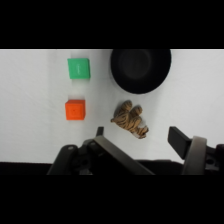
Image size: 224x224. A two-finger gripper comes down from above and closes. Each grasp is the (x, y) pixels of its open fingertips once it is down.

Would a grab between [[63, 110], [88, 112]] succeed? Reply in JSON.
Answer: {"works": true}

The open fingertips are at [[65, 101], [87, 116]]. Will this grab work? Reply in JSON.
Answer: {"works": true}

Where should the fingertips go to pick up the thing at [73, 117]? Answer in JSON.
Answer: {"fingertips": [[64, 109], [88, 109]]}

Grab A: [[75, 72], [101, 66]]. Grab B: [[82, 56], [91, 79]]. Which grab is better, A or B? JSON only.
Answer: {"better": "B", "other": "finger_hits_object"}

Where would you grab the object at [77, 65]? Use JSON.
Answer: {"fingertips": [[67, 69], [93, 69]]}

